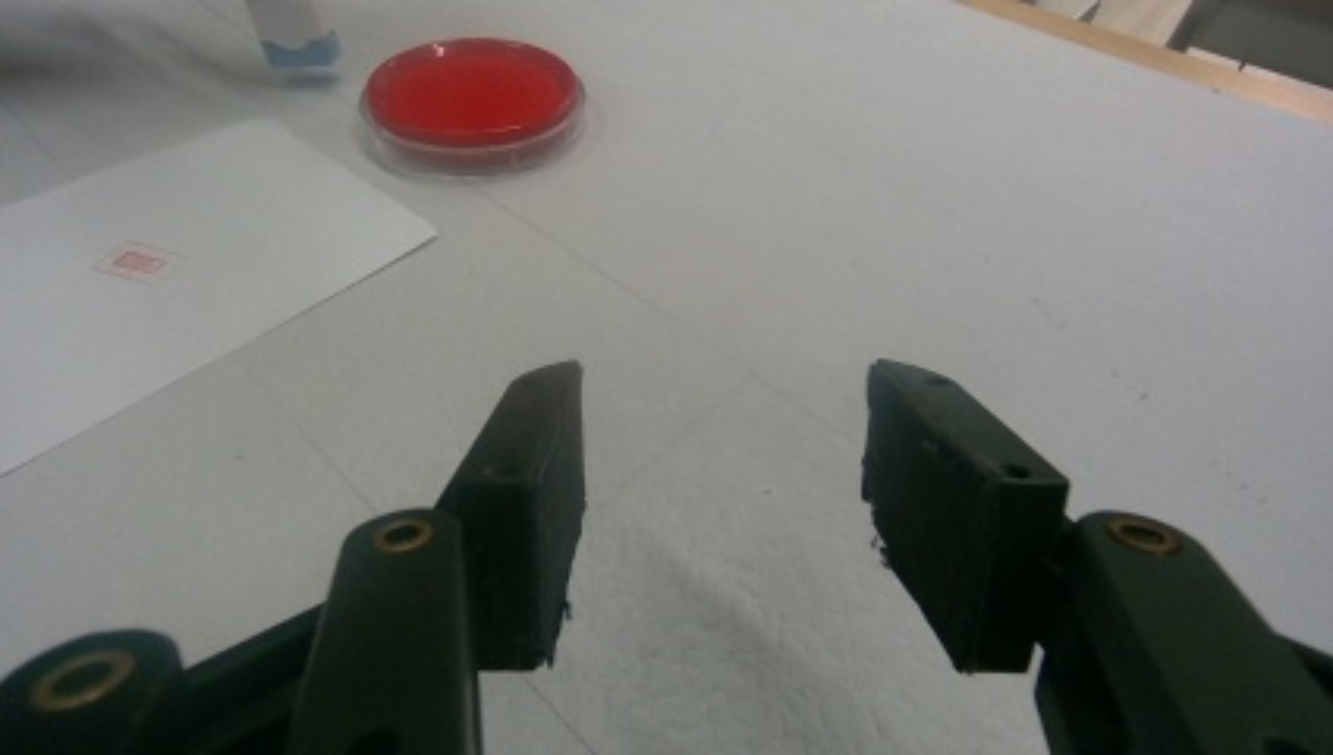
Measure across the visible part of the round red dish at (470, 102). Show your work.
True span ~ 7.5 cm
Edges: (363, 105), (580, 105)
Span in the image = 580 - 363 = 217 px
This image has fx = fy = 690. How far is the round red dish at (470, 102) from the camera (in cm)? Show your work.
Depth = focal length * true span / span in the image = 690 * 7.5 / 217 = 23.8 cm
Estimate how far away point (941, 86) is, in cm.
30.0
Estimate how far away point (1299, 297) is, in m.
0.22
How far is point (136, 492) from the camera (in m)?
0.15
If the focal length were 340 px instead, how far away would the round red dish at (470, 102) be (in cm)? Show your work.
Depth = focal length * true span / span in the image = 340 * 7.5 / 217 = 11.8 cm
